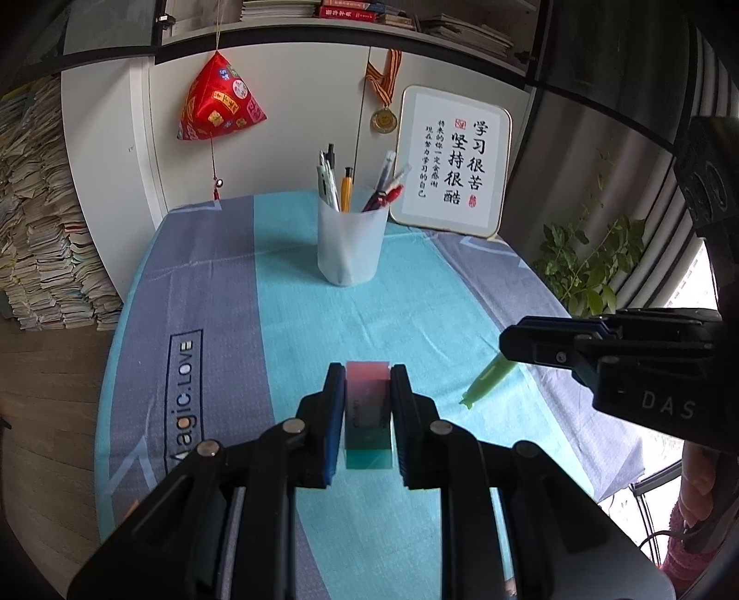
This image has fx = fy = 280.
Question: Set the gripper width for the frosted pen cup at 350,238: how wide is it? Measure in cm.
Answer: 7.0 cm

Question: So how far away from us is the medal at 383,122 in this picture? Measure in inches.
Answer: 23.7 in

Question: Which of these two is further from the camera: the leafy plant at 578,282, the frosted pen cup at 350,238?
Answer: the leafy plant

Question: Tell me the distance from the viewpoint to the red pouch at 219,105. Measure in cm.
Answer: 36.7 cm

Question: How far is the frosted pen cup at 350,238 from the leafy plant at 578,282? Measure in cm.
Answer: 56.3 cm

